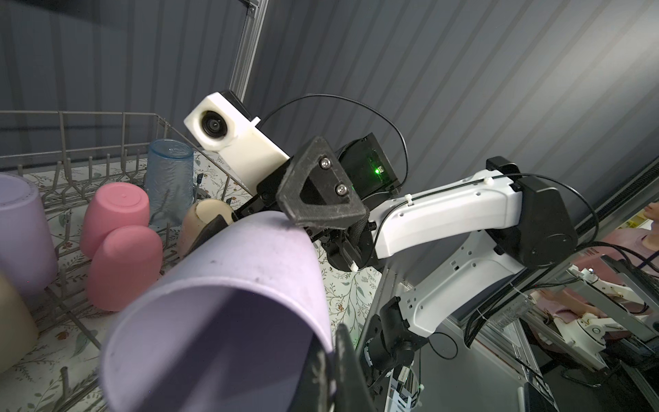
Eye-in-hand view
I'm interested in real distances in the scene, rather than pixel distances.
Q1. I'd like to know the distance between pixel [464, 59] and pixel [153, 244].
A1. 69.6 centimeters.

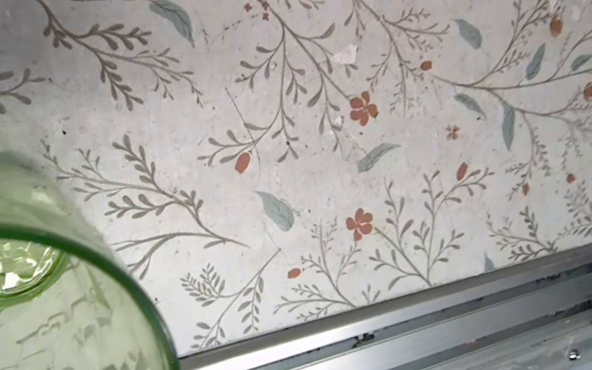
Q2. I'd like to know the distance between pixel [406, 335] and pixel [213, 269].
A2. 15.2 centimeters.

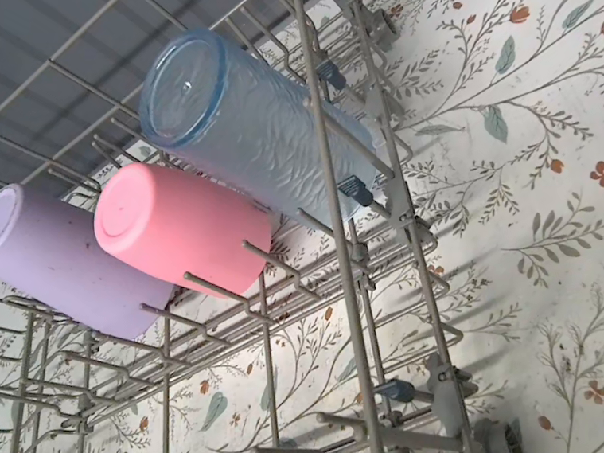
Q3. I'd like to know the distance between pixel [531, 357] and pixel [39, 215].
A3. 34.5 centimeters.

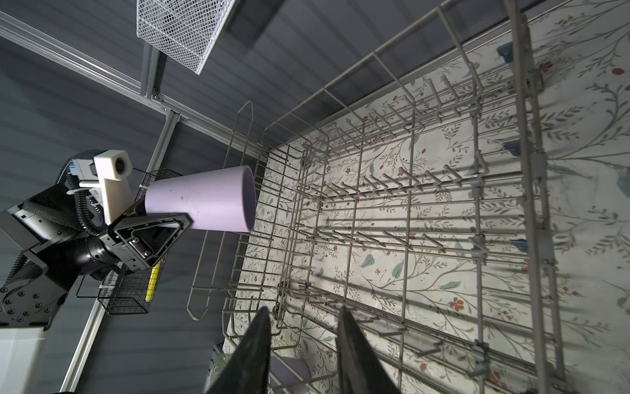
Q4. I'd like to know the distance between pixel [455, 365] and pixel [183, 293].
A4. 79.9 centimeters.

